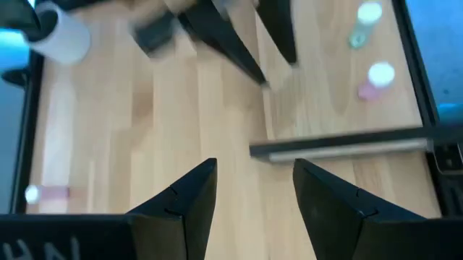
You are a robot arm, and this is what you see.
The white cap at pixel x=381, y=72 is roughly 2.8cm across.
The distance of the small white bottle at pixel x=369, y=13 from the white cap at pixel x=381, y=72 is about 7.8cm.
The small white bottle at pixel x=369, y=13 is at a depth of 27.8cm.
